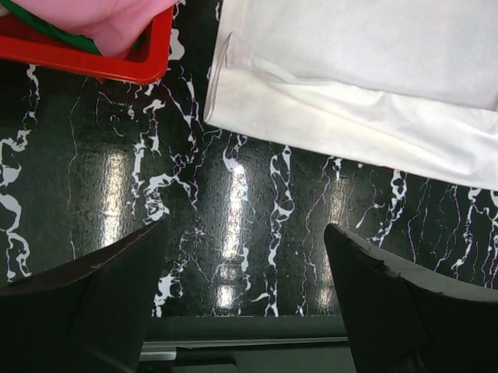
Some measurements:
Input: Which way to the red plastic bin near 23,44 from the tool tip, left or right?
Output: The red plastic bin near 23,44 lies to the gripper's left.
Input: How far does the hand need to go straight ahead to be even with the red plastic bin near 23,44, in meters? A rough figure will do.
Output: The axial distance from the jaws to the red plastic bin near 23,44 is 0.13m.
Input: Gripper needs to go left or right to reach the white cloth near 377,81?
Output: To bring the tool in line with the white cloth near 377,81, nudge it right.
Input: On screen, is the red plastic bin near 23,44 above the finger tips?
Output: Yes.
